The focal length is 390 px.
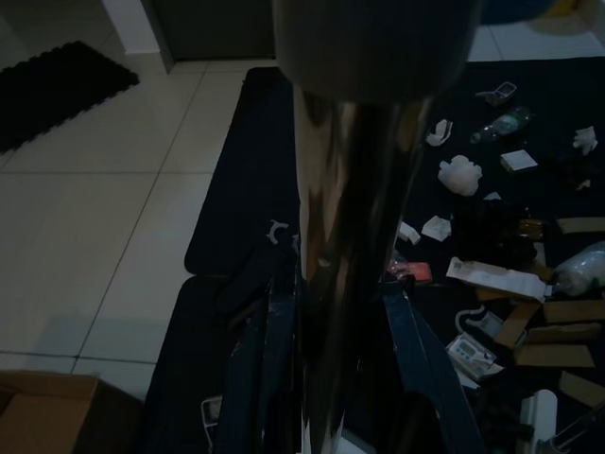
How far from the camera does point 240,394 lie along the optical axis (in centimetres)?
6.3

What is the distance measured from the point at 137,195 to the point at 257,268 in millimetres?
444

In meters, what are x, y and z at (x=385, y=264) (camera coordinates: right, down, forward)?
(0.014, 0.007, 0.071)

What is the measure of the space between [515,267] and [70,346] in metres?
0.922

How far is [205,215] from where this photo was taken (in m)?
0.956

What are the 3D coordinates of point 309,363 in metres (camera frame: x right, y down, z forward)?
(0.000, 0.033, 0.091)

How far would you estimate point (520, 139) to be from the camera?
104.2cm

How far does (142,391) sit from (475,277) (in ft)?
2.217

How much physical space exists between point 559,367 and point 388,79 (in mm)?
809

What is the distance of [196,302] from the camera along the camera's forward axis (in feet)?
2.648

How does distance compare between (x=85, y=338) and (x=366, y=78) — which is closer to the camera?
(x=366, y=78)

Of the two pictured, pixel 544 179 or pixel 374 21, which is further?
pixel 544 179

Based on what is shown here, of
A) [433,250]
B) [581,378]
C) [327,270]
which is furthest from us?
[433,250]

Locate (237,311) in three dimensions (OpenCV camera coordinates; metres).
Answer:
(-0.141, 0.172, 0.763)

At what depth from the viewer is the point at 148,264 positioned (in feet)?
2.910

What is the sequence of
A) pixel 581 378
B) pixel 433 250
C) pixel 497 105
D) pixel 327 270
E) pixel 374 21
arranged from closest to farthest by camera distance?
1. pixel 374 21
2. pixel 327 270
3. pixel 581 378
4. pixel 433 250
5. pixel 497 105

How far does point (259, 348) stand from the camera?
0.070m

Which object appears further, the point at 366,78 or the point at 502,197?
the point at 502,197

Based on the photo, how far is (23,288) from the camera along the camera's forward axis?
0.885 m

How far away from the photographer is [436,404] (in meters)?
0.061

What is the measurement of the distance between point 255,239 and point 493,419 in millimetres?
583

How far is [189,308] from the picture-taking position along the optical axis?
31.49 inches

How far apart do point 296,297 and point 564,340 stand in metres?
0.802
